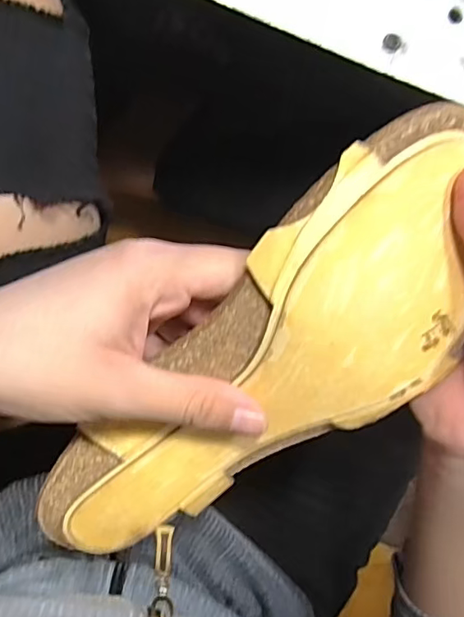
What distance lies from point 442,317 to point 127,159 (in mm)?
534

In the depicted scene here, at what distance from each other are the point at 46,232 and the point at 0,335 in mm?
137

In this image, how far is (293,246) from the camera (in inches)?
7.25

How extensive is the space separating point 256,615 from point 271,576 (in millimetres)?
24

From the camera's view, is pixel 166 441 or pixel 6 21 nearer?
pixel 166 441

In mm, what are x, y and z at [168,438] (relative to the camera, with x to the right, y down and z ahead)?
(-27, 55, 231)

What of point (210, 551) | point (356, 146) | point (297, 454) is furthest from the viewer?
point (297, 454)

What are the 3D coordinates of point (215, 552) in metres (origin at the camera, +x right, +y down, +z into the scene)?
(-0.010, 0.148, 0.336)

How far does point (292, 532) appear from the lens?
15.06 inches

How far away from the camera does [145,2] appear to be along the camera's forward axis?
586mm

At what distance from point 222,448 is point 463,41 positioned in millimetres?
277

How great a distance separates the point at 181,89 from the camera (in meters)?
0.65

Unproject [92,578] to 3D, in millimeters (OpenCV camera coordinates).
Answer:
(-68, 130, 268)

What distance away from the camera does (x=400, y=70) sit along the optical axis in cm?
32.2

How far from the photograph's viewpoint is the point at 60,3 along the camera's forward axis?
29.7 centimetres

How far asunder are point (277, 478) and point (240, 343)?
0.20m

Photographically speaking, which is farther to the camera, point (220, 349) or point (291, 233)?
point (220, 349)

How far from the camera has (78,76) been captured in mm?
315

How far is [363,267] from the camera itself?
18.9cm

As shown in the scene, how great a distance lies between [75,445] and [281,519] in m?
0.19

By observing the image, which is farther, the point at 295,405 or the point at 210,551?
the point at 210,551

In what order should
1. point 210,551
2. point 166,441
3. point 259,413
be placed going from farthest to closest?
point 210,551 → point 166,441 → point 259,413

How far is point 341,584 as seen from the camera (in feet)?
1.43
